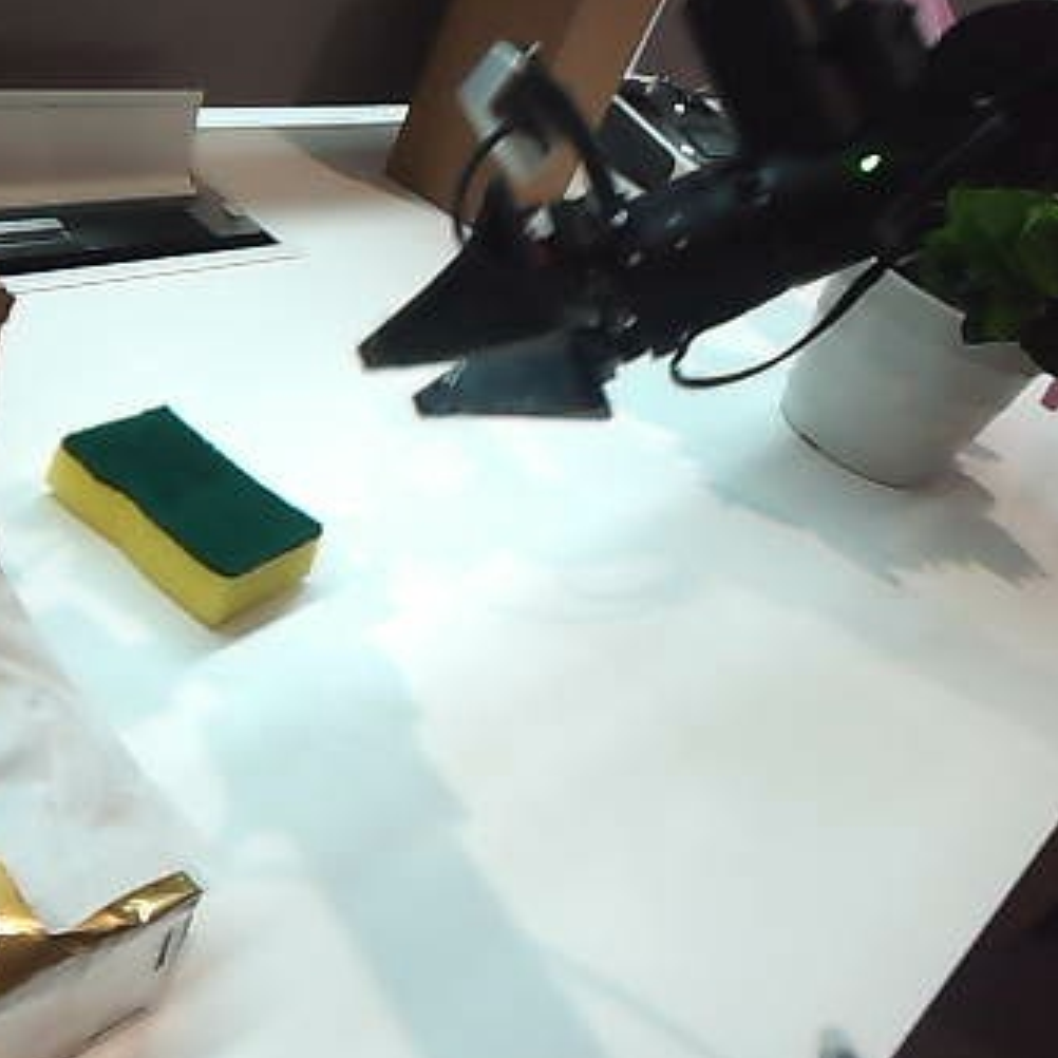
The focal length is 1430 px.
Next: overall length of the sponge at pixel <159, 492>. Measure in millimetres. Format: JSON
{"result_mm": 113}

In three-dimensional space, how far apart are the potted plant at pixel <1034, 283> and the sponge at pixel <159, 492>? Measure in millimetres. Format: JSON
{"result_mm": 520}

How far off is the potted plant at pixel <1034, 283> from whoever took this picture? Measure in millimetres. Format: JSON
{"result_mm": 818}

Depth estimate for the sponge at pixel <159, 492>, please. Measure in millimetres. Format: JSON
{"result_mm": 615}

